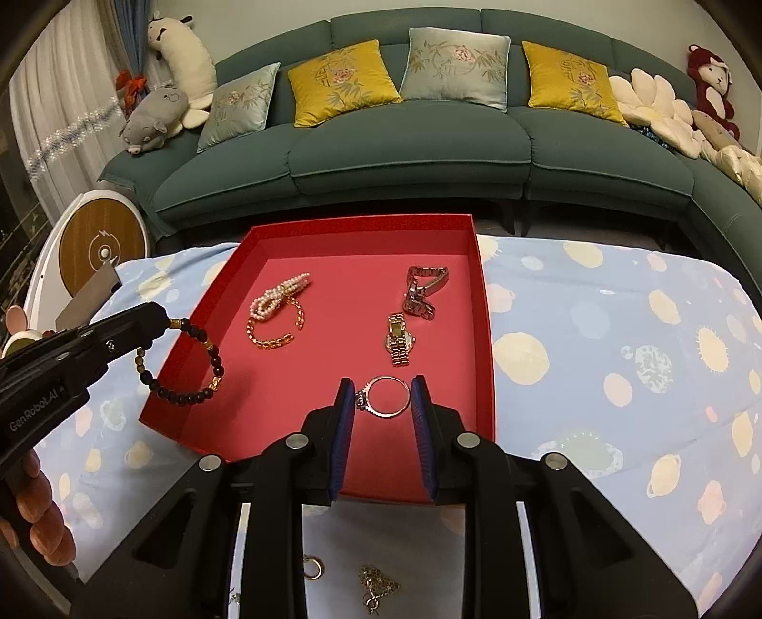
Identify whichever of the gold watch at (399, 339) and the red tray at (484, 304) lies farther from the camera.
the gold watch

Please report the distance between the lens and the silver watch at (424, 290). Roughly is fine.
approximately 26 cm

